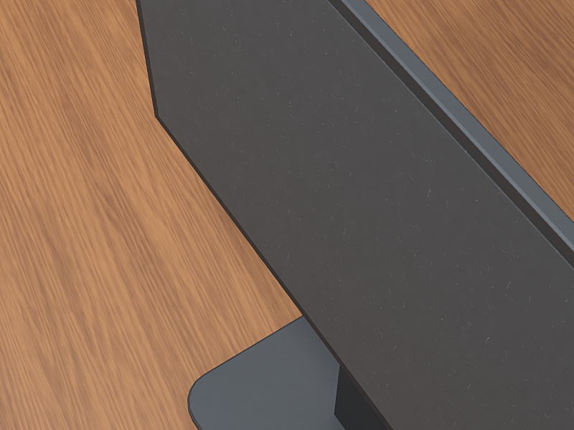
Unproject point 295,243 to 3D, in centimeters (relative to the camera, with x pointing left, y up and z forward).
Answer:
(-0.5, -1.7, 63.8)

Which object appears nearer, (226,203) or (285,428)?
(226,203)

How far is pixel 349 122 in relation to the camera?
478mm

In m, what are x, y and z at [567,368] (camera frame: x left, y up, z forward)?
(-0.109, -0.060, 0.412)

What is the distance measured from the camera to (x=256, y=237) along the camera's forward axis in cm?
70.6

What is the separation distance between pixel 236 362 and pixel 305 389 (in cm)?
5.8

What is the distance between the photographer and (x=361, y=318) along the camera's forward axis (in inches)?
23.58

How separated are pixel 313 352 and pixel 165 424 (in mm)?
126

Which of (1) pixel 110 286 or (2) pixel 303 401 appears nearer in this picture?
(2) pixel 303 401

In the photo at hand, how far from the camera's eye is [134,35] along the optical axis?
100.6cm

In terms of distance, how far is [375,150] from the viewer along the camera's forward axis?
0.468m

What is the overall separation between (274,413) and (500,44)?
0.428m

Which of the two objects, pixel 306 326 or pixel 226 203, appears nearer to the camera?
pixel 226 203

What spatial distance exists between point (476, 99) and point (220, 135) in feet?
1.237

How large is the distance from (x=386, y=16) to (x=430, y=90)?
0.637 m

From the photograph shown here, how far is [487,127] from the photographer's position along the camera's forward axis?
951 mm

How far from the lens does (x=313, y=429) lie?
791mm

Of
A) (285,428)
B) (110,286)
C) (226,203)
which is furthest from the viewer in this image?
(110,286)

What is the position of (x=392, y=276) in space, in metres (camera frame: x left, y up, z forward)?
(-0.052, -0.031, 0.526)

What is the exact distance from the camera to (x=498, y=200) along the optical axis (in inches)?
15.50

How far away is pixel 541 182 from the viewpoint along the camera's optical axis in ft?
3.020

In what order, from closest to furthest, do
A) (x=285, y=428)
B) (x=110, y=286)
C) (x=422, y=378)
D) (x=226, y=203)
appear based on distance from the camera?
(x=422, y=378) < (x=226, y=203) < (x=285, y=428) < (x=110, y=286)

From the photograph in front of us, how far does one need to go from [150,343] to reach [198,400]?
0.220 ft
